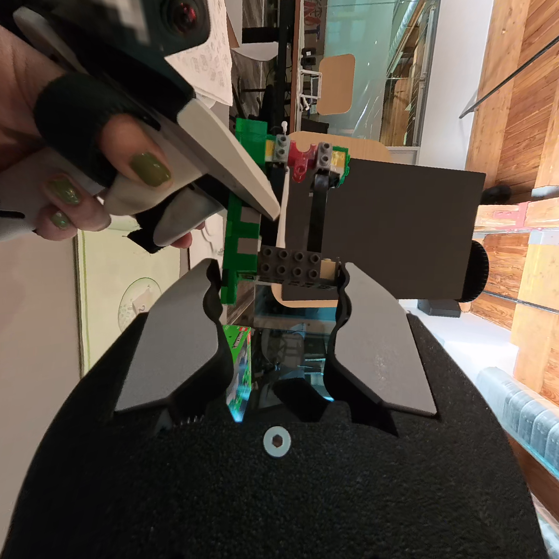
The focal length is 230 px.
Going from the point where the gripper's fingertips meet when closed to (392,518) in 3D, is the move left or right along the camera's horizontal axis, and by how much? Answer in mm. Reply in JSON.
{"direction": "right", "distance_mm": 19}

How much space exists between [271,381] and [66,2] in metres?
3.98

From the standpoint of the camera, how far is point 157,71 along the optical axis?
8.9 cm

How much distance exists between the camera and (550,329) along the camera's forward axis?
2.39 meters

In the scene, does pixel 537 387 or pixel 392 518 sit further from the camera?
pixel 537 387

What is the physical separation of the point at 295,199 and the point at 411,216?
0.26m

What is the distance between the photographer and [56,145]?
0.09m

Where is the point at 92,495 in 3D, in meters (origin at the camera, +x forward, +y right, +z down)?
(0.042, -0.034, 0.039)

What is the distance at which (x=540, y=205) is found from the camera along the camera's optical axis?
6.734ft

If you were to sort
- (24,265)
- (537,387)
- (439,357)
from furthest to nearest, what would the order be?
(537,387) → (24,265) → (439,357)

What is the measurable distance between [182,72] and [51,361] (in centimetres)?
36.6

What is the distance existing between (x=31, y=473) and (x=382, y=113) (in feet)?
15.16

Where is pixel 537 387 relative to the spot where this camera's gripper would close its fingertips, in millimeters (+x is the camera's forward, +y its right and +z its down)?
(2343, 2733, 1153)

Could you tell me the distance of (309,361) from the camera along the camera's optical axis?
417.4cm

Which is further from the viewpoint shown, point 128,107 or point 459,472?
point 128,107

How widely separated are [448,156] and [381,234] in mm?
4050

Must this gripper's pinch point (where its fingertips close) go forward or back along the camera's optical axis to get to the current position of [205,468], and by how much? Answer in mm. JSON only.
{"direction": "back", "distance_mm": 98}

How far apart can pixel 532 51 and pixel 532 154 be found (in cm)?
128.6

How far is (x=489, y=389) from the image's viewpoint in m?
2.38

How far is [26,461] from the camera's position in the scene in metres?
0.19

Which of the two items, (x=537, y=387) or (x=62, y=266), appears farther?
(x=537, y=387)

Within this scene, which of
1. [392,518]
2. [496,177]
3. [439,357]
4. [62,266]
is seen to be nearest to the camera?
[392,518]

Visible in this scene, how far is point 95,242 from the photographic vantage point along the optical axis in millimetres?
238

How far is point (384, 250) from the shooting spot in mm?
505

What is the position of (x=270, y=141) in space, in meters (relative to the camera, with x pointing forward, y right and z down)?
(0.126, -0.005, -0.074)

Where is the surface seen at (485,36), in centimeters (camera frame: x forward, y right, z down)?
(312.2, 274.6, -323.0)

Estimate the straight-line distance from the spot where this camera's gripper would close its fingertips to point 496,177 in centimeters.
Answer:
458.1
